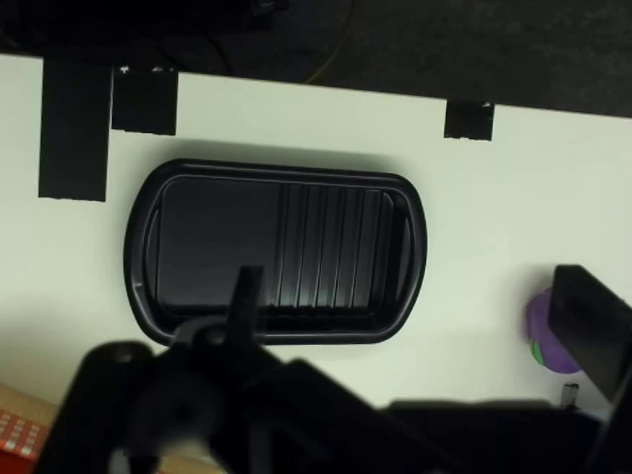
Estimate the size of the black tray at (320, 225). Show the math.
True size ≈ 25.6 cm
Edge pixels: (124, 251), (426, 251)
Apparent size = 426 - 124 = 302 px
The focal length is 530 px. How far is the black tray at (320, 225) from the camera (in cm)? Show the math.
Depth = focal length × true size / apparent size = 530 × 25.6 / 302 = 44.9 cm
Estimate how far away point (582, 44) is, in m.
1.392
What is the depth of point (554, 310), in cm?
15.7
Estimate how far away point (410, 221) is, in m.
0.469
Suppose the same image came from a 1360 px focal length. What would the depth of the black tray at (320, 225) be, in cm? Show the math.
Depth = focal length × true size / apparent size = 1360 × 25.6 / 302 = 115.3 cm
